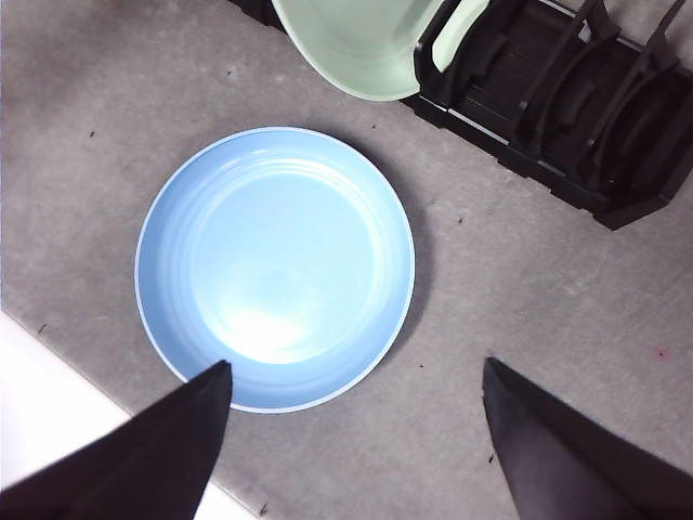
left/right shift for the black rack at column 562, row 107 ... 14.1 centimeters to the right
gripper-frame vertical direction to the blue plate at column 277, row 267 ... Down
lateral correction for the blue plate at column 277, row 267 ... Left
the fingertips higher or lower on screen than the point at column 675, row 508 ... Higher
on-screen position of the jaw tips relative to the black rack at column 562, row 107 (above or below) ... Below
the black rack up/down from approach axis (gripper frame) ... 4.7 centimeters up
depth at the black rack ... 33.4 centimeters
